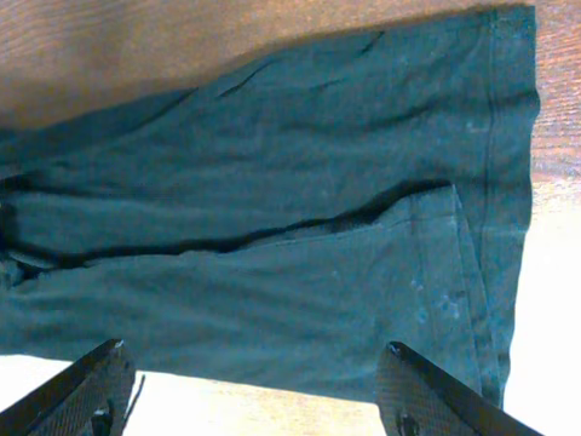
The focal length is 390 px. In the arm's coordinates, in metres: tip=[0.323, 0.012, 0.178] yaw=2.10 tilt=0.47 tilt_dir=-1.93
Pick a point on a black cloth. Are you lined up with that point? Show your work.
Black cloth: at (263, 222)
Where the gripper would land: (337, 251)
Error right in the image ~ -0.053 m
Error up in the image ~ 0.018 m
Image right, in the arm's axes = (cos(yaw), sin(yaw)) = (cos(2.10), sin(2.10)) = (-0.505, 0.863)
Image up, in the arm's axes = (-sin(yaw), cos(yaw)) = (-0.863, -0.505)
Move = error right * image right + error up * image up = -0.053 * (-0.505, 0.863) + 0.018 * (-0.863, -0.505) = (0.011, -0.055) m
New position = tip + move = (0.323, 0.012) + (0.011, -0.055) = (0.334, -0.043) m
Distance to move = sqrt(0.011**2 + (-0.055)**2) = 0.056 m
Lined up (within 0.02 m)? 0.056 >= 0.02, so no
